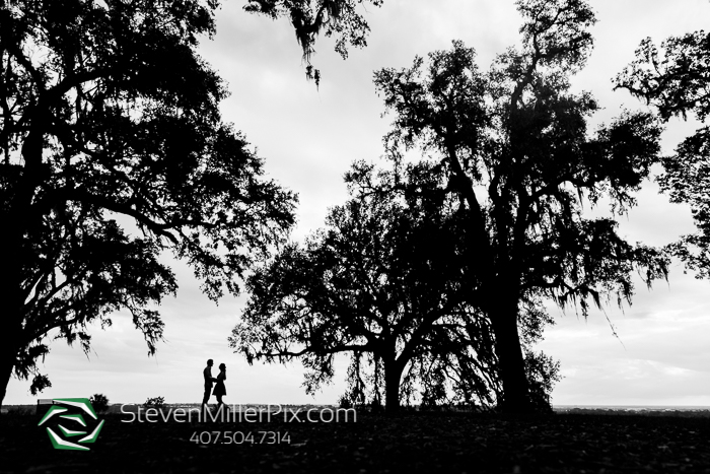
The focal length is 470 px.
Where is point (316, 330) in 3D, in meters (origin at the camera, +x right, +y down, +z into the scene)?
(-1.79, 4.39, 21.92)

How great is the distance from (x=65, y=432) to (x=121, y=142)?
758 cm

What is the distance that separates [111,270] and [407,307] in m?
11.6

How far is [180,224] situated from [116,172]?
7.49 feet

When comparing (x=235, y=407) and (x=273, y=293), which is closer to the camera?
(x=235, y=407)

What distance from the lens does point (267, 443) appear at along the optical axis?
8.97 metres

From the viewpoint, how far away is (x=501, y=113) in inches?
701

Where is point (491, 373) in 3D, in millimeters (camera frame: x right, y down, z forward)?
(5652, 5631, 19297)

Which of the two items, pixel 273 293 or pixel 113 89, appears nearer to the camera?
pixel 113 89

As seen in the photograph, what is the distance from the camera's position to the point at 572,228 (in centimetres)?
1627

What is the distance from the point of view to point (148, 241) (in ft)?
49.2

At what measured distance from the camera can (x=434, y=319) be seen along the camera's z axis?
1947 centimetres

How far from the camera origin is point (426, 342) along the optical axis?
20516mm

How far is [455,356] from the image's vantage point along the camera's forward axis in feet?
67.1

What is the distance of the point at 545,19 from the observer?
1912 centimetres

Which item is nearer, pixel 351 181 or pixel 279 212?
pixel 279 212

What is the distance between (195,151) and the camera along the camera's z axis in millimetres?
13734

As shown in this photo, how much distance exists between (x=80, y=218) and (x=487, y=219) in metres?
15.1

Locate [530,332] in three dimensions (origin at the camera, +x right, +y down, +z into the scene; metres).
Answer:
(8.54, 4.63, 22.61)

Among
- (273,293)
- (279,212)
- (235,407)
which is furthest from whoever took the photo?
(273,293)

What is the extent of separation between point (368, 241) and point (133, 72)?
12.0m

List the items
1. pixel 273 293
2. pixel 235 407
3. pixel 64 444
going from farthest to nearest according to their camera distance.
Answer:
pixel 273 293 → pixel 235 407 → pixel 64 444

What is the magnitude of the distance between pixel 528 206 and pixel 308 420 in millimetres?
10850
